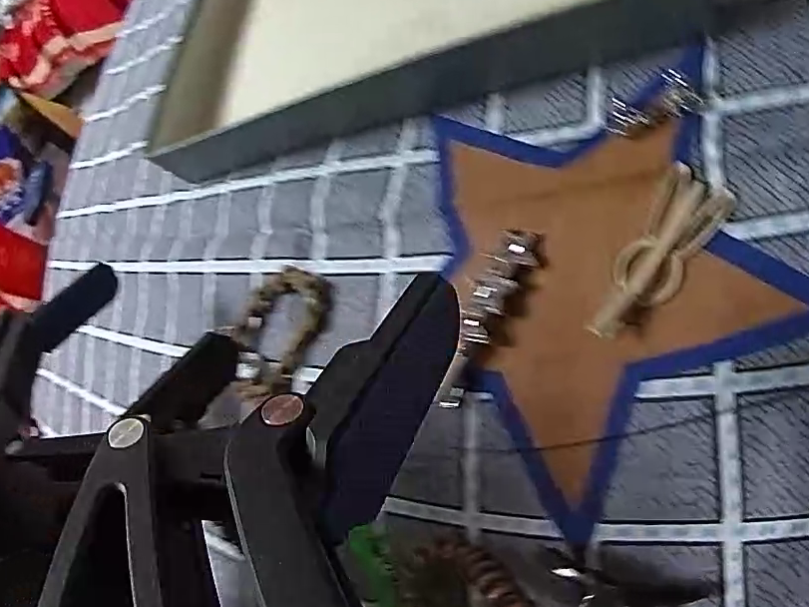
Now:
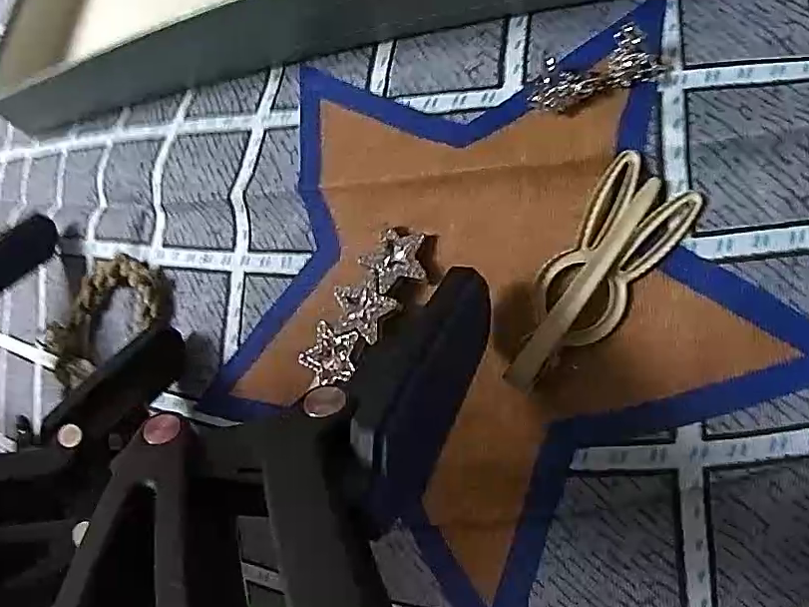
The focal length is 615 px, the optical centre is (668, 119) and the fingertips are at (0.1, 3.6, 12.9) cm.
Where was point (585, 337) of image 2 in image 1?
[651, 299]
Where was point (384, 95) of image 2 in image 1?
[499, 133]
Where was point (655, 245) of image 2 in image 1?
[702, 231]
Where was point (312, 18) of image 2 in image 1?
[436, 79]
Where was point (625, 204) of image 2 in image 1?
[679, 202]
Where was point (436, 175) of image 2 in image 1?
[541, 190]
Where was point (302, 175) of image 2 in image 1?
[440, 196]
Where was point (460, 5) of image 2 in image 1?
[551, 61]
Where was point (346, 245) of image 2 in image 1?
[476, 245]
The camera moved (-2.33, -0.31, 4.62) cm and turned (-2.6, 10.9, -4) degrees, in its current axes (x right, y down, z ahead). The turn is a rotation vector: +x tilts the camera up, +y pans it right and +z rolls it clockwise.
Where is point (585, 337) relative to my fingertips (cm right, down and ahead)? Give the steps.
Same point in image 1: (651, 299)
Lens distortion: small
With the camera's turn undone = (651, 299) rotated by (2.6, -10.9, 4) degrees = (521, 267)
Disparity in y = 267 − 337 = -70 px
Pixels from centre = 267 − 119 = 148 px
Depth = (focal length × move down − pixels from centre × move ahead) / disparity = (615 × (-0.31) − 148 × 4.62) / (-70) = (-190.65 − 683.76) / (-70) = -874.41 / (-70) = 12.5 cm
Right of the camera ≈ -1.8 cm
Down from the camera ≈ 4.6 cm
From the fingertips = (right, down, depth) − fingertips = (-1.8, 4.6, 12.5) − (0.1, 3.6, 12.9) = (-1.9, 1.0, -0.4) cm
Would closing now pinch that exact spot? yes
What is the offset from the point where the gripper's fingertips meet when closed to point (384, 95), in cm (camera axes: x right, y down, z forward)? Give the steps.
Same point in image 1: (499, 133)
Lens distortion: too large to triangulate
Depth by eye ≈ 15.0 cm
Right of the camera ≈ -7.5 cm
Down from the camera ≈ -0.6 cm
From the fingertips = (right, down, depth) − fingertips = (-7.5, -0.6, 15.0) − (0.1, 3.6, 12.9) = (-7.6, -4.2, 2.1) cm
Would closing now pinch that exact spot? no
